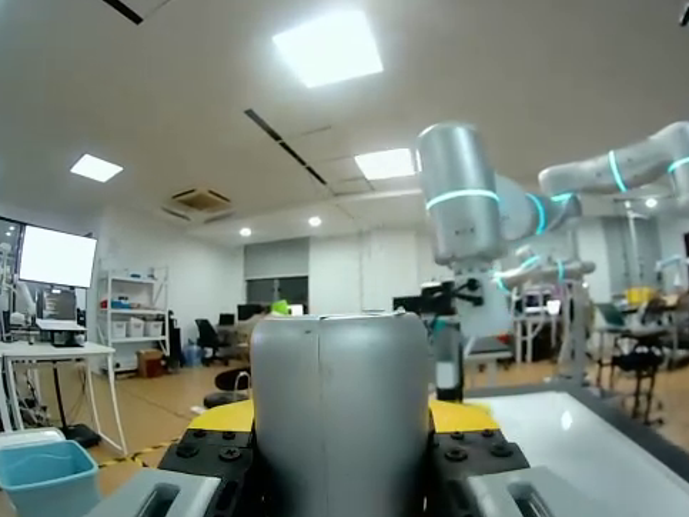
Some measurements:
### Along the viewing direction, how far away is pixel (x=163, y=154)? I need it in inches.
105.8

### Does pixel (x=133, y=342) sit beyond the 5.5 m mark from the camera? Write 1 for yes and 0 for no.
0

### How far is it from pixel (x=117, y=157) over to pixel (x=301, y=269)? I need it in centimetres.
370.3

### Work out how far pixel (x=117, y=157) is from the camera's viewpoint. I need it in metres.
2.514

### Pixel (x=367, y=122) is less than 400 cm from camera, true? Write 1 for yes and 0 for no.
1

